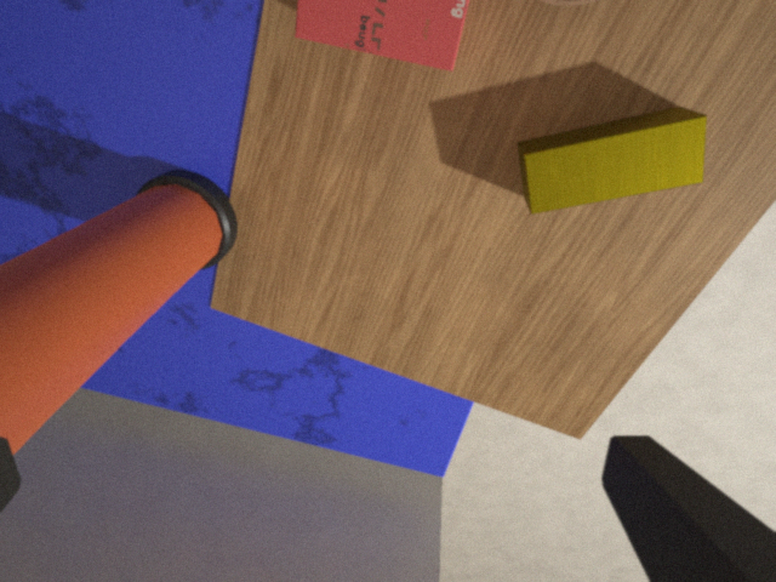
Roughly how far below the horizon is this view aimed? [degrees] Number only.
60
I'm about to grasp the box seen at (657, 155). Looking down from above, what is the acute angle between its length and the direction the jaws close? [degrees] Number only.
15
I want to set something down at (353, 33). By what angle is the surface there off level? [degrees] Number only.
0
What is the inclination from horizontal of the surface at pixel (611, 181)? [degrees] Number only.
0
